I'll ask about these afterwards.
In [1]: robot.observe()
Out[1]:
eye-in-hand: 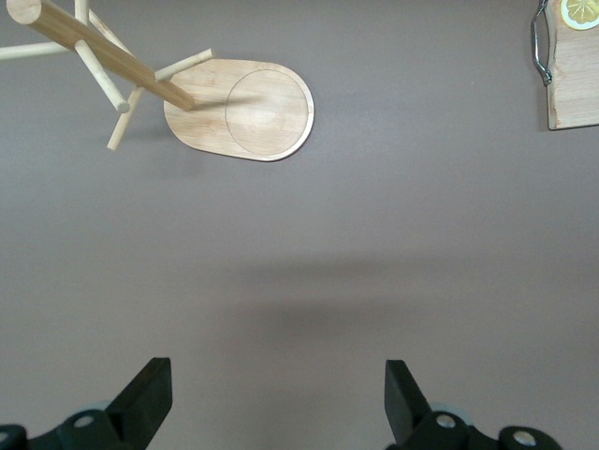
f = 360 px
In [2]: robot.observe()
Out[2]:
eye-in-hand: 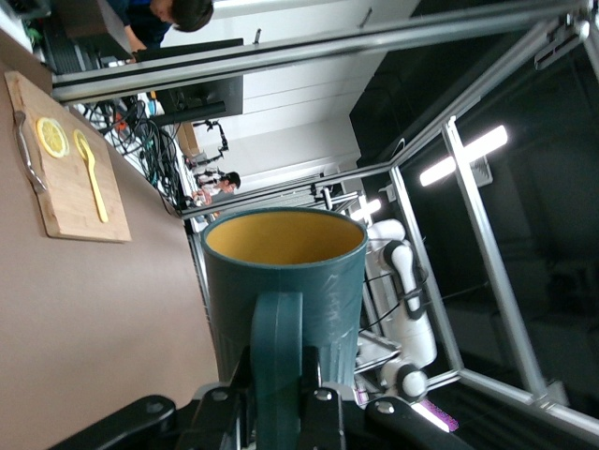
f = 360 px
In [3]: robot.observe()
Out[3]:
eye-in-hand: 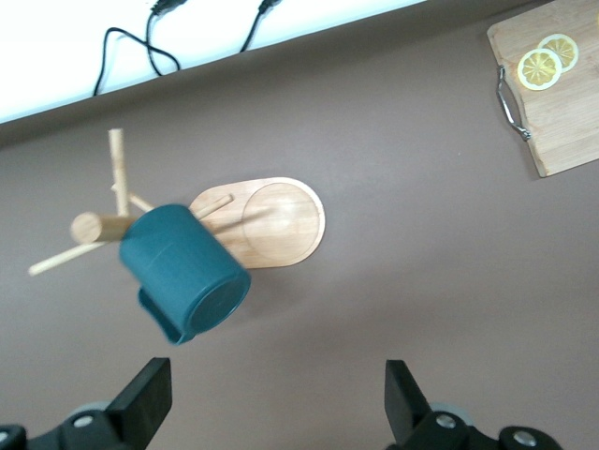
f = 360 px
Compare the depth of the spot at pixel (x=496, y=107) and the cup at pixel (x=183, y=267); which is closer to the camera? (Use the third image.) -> the cup at pixel (x=183, y=267)
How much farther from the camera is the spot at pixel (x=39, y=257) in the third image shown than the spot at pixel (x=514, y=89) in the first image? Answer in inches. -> 3.6 inches
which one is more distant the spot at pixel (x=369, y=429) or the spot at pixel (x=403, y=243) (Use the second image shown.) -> the spot at pixel (x=403, y=243)
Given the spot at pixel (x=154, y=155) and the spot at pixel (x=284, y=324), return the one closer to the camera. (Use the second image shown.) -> the spot at pixel (x=284, y=324)
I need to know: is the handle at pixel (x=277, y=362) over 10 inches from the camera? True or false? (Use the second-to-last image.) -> false
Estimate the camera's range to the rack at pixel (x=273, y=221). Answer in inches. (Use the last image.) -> ~21.9 inches
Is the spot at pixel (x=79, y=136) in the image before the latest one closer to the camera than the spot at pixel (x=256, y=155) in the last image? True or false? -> false
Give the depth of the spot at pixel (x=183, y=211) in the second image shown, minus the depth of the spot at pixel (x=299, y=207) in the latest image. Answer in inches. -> 49.2 inches
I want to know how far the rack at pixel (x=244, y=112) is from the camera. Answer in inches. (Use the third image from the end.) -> ~20.4 inches
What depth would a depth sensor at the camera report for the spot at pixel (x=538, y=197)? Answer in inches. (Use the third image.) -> ~21.3 inches
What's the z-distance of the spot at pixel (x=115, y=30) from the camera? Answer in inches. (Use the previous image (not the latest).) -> ~27.6 inches
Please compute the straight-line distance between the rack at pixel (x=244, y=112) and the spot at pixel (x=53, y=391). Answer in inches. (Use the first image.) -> ~22.0 inches
